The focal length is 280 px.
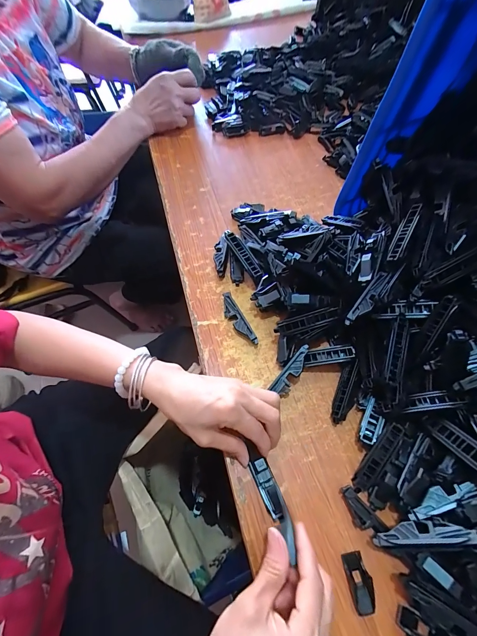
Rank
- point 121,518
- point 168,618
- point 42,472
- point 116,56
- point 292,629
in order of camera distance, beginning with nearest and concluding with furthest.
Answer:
point 292,629 < point 42,472 < point 168,618 < point 121,518 < point 116,56

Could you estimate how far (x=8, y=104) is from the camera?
423mm

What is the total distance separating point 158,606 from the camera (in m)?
0.368

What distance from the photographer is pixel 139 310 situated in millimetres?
939

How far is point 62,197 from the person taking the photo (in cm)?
46.5

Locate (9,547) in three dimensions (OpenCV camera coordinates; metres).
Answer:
(-0.188, 0.189, 0.232)

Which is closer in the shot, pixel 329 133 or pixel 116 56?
pixel 329 133

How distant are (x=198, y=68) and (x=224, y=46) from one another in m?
0.395

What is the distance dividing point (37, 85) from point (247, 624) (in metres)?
0.772

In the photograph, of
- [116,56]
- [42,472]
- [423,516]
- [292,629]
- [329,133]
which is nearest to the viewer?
[292,629]

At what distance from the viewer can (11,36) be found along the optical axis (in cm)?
44.3

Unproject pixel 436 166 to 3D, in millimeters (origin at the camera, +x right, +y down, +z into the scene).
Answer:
(241, -185, 343)

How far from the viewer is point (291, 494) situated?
0.946 ft

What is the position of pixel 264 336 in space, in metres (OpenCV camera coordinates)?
(0.034, 0.024, 0.370)

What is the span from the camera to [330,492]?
0.290m

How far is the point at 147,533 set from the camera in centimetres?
43.0

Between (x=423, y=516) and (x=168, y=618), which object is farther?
(x=168, y=618)

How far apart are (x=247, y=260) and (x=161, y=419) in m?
0.300

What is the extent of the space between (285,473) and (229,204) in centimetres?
40.1

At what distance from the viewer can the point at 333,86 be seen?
24.61 inches

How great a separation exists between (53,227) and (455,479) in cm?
77.2

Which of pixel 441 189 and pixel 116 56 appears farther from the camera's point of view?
pixel 116 56

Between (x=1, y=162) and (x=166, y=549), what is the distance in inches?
24.33
